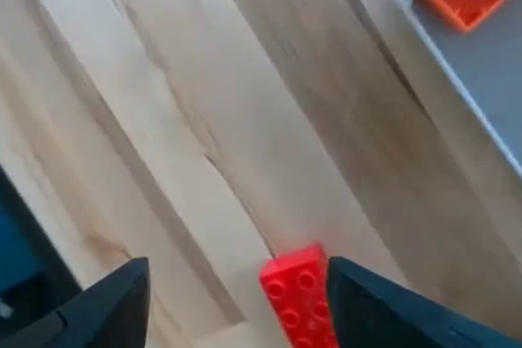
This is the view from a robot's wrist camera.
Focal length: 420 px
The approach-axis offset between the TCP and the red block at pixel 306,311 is 0.08 meters.
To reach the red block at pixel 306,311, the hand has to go right.
